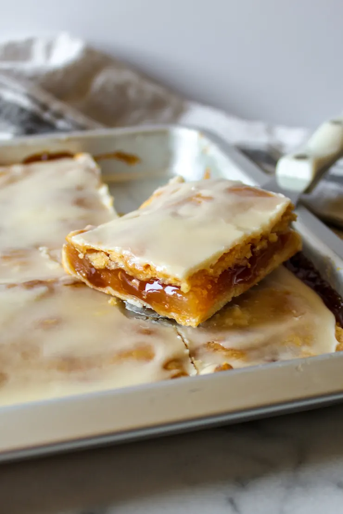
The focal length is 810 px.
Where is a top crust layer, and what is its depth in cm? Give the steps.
Location: (186, 227)
Endpoints: (81, 251), (289, 202)
Span in the image = √((289 − 81)² + (251 − 202)²) = 214 px
True span ≈ 8.8 cm
Depth = focal length × true span / span in the image = 810 × 8.8 / 214 = 33.3 cm
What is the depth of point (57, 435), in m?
0.251
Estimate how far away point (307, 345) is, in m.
0.312
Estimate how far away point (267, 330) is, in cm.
31.7
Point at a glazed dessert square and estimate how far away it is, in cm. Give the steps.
Location: (186, 247)
Endpoints: (66, 270), (289, 227)
Span in the image = √((289 − 66)² + (270 − 227)²) = 227 px
True span ≈ 9.3 cm
Depth = focal length × true span / span in the image = 810 × 9.3 / 227 = 33.2 cm
